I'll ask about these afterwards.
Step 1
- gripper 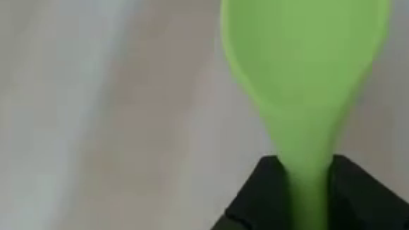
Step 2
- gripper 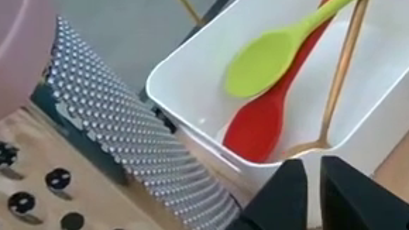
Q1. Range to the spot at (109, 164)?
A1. approximately 16.2 centimeters

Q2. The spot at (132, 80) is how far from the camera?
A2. approximately 202.5 centimeters

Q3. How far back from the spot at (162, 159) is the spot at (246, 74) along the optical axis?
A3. approximately 13.3 centimeters

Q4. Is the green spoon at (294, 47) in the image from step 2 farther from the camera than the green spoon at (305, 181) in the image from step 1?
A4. yes

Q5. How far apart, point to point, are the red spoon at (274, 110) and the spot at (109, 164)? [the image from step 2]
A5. approximately 16.9 centimeters

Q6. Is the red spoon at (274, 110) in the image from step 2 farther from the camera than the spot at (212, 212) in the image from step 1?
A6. yes

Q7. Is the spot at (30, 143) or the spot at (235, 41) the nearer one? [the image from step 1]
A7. the spot at (235, 41)

